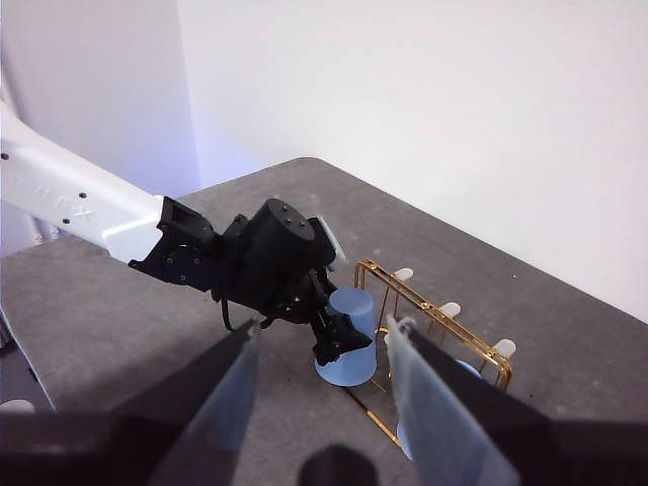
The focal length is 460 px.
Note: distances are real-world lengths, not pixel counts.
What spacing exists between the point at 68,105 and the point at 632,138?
1305 millimetres

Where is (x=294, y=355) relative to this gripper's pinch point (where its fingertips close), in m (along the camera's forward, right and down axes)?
(0.541, -0.056, 0.144)

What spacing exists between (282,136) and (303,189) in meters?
0.27

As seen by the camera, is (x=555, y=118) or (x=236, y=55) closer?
(x=555, y=118)

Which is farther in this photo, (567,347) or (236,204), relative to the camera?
(236,204)

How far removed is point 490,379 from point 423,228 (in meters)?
0.39

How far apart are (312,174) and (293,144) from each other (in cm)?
16.3

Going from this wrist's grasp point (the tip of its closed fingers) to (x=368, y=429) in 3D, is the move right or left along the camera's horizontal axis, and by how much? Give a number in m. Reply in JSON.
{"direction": "right", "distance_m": 0.046}

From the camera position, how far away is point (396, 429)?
58.5 cm

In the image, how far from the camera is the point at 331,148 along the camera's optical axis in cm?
115.1

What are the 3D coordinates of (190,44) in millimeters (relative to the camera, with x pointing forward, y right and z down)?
(1397, -430, -602)

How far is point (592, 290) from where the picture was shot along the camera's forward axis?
81.7 centimetres

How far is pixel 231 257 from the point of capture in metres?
0.44

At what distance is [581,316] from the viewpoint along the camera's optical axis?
77.4 cm

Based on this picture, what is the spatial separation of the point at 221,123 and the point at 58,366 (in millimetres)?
998

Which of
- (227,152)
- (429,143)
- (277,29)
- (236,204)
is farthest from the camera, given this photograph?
(227,152)

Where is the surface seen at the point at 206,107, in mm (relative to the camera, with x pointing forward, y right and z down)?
(1495, -411, -437)

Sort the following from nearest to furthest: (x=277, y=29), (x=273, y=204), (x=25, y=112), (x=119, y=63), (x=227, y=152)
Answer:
(x=273, y=204), (x=277, y=29), (x=25, y=112), (x=119, y=63), (x=227, y=152)

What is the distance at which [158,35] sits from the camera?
1300mm

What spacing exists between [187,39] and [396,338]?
4.930 feet

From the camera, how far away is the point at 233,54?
1268mm

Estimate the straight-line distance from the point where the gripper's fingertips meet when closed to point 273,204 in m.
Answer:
0.32

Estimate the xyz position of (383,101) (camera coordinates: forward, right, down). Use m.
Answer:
(0.976, 0.109, -0.299)

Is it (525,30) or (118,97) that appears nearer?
(525,30)

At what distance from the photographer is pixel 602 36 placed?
653 mm

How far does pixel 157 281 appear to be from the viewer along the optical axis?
2.577 feet

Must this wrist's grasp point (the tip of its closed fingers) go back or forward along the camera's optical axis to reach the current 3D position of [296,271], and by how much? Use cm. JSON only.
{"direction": "forward", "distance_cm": 32.5}
